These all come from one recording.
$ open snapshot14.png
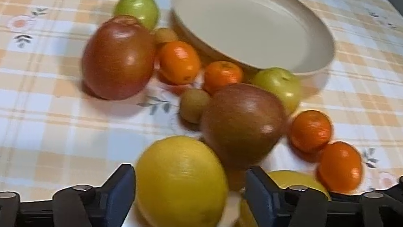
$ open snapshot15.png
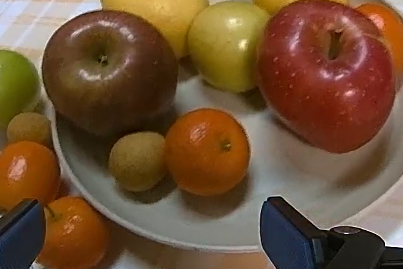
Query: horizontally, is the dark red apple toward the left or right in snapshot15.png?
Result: Right
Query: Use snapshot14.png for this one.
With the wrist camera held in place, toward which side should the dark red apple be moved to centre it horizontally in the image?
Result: Right
